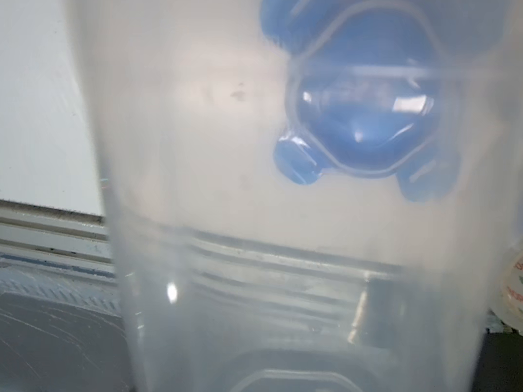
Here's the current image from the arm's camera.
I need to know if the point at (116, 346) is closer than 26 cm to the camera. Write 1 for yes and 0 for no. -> 0
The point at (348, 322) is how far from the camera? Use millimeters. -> 231 mm
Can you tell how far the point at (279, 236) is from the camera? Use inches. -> 8.3 in
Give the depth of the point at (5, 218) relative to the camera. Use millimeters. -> 298 mm
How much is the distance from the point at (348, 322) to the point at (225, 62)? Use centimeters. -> 18.0 cm
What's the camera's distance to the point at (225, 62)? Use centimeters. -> 15.5 cm
